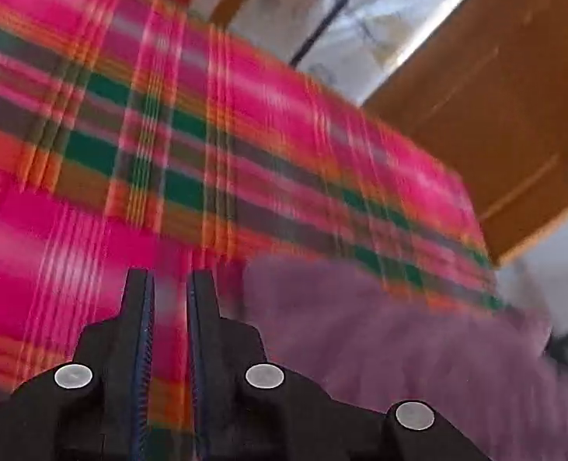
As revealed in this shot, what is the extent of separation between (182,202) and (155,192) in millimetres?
23

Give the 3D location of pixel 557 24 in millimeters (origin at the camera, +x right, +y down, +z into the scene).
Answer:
(881, -570, 1209)

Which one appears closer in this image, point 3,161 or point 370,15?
point 3,161

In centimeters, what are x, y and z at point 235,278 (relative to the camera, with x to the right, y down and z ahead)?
(-3.5, 3.5, 35.1)

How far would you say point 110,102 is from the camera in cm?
35.5

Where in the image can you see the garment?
[395, 354]

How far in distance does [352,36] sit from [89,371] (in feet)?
6.285

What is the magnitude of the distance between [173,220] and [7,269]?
12.9cm

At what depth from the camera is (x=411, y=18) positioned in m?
1.753

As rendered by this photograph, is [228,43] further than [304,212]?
Yes

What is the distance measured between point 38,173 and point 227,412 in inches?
10.09

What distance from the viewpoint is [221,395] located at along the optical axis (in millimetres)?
85

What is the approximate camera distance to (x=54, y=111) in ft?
1.025

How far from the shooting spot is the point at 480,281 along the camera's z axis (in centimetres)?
63.5

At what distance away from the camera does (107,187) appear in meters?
0.312

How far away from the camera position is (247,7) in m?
1.592

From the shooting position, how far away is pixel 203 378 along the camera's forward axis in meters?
0.088

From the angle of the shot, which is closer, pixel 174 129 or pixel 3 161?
pixel 3 161
